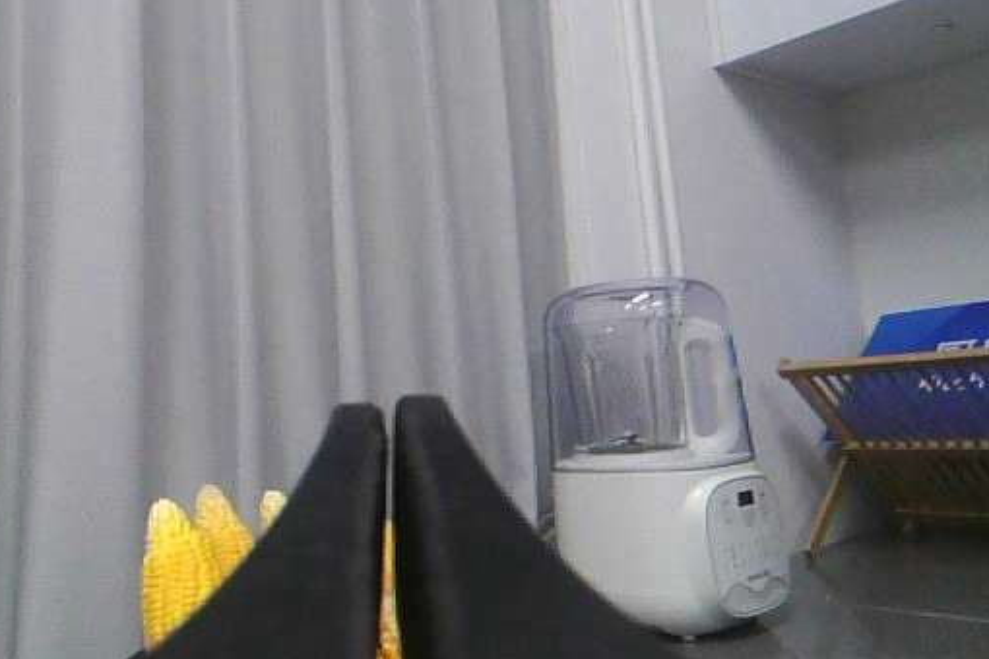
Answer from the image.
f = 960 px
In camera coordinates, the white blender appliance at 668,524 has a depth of 97 cm.
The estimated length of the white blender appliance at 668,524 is 38 cm.
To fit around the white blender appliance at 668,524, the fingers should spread 22 cm.
